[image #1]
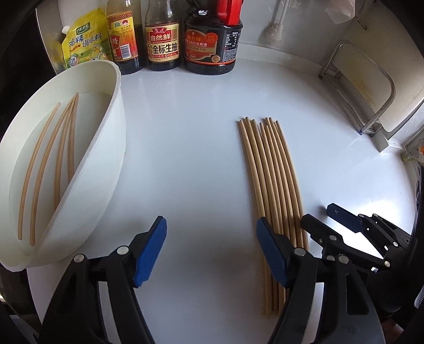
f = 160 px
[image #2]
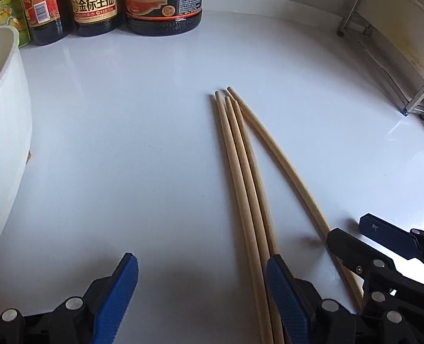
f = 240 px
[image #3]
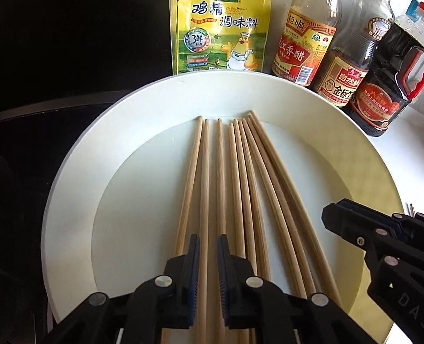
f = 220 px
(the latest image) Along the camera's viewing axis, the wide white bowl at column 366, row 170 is 0.176 meters out.
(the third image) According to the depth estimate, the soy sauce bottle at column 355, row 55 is 0.205 meters from the camera.
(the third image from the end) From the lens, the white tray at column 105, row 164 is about 0.108 meters away.
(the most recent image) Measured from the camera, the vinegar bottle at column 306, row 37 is 0.201 meters away.
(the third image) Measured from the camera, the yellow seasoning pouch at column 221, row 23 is 0.239 meters away.
